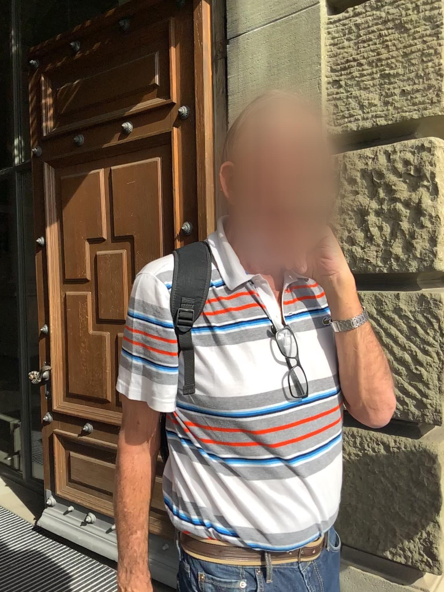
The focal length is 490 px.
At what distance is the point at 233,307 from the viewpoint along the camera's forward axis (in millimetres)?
896

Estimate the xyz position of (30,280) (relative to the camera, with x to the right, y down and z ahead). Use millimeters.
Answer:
(-1357, -69, 3508)

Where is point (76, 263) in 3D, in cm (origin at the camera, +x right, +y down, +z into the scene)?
(-81, -15, 277)

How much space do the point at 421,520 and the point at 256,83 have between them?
1735 mm

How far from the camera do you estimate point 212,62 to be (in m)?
2.13

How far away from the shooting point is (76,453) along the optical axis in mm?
2828

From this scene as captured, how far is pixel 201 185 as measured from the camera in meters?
2.12

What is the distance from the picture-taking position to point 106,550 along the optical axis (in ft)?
8.69

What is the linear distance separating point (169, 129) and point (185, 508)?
73.2 inches

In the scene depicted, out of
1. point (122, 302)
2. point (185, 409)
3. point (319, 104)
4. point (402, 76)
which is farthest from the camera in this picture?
point (122, 302)

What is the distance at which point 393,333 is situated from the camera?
66.5 inches

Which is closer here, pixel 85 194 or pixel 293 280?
pixel 293 280

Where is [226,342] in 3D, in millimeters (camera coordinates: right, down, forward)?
(10, 97, 909)

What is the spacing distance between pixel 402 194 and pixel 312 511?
3.82 feet

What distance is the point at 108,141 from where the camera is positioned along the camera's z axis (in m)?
2.56

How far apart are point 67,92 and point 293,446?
253 centimetres

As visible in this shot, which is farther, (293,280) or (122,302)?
(122,302)

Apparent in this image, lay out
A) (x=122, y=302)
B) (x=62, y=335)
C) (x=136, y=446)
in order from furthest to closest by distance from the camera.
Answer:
1. (x=62, y=335)
2. (x=122, y=302)
3. (x=136, y=446)

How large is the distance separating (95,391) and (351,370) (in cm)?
209

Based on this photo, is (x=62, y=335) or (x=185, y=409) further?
(x=62, y=335)

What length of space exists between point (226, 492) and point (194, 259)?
0.41 m

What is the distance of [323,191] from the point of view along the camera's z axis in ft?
6.04

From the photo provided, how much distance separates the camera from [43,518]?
309 cm
